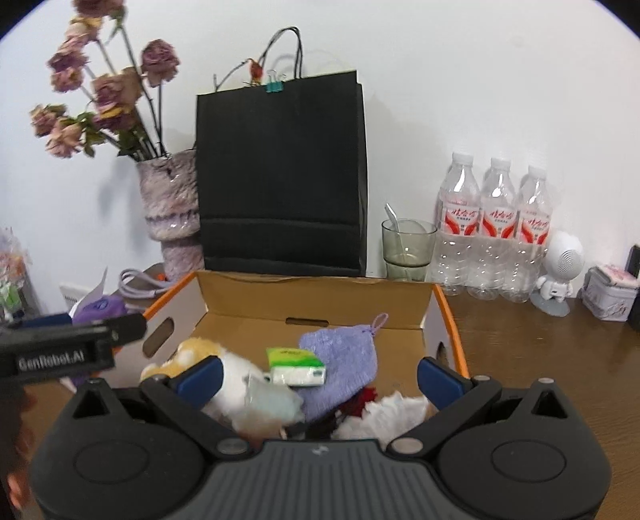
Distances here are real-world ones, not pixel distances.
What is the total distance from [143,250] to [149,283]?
0.681 feet

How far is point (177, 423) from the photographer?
61 mm

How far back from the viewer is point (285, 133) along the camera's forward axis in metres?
0.36

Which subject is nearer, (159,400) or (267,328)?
(159,400)

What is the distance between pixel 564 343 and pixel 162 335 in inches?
22.22

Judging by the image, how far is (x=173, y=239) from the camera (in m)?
0.47

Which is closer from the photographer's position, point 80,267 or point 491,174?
point 491,174

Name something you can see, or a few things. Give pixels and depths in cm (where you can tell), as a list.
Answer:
- tin (612, 291)
- green tissue pack (296, 366)
- purple knitted cloth (343, 360): 28.3 cm
- orange-rimmed cardboard box (320, 298): 38.8 cm
- glass (407, 248)

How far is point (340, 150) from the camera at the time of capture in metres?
0.34

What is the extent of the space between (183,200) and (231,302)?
0.20 metres

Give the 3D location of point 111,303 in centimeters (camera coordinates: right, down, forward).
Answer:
(-28.9, 2.1, 33.6)

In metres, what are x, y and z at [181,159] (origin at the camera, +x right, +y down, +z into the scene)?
(-0.234, -0.216, 0.425)

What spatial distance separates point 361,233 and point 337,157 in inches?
4.19

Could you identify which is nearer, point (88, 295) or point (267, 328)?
point (88, 295)

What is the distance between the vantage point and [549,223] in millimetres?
359

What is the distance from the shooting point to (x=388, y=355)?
0.35m

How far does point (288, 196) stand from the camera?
39.6 centimetres

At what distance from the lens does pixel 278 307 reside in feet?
1.34
